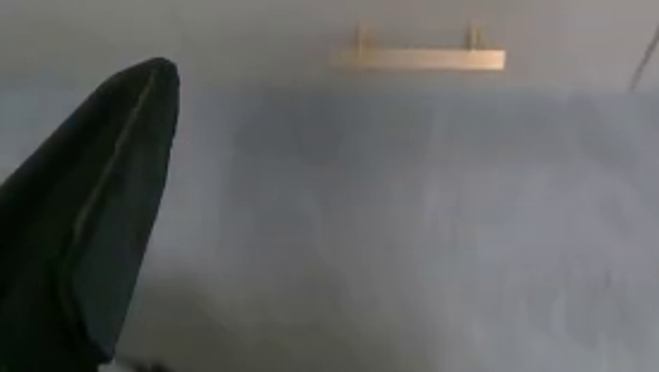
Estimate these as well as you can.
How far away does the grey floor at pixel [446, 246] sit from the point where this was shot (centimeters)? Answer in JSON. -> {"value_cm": 85.0}
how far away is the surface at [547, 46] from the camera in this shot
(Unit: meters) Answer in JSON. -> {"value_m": 0.703}
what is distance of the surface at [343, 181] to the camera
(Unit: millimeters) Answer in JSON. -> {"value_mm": 865}
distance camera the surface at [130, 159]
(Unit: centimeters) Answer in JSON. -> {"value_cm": 10.7}
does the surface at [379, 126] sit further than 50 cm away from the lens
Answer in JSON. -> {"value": true}
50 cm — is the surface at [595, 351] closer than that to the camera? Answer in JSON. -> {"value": false}
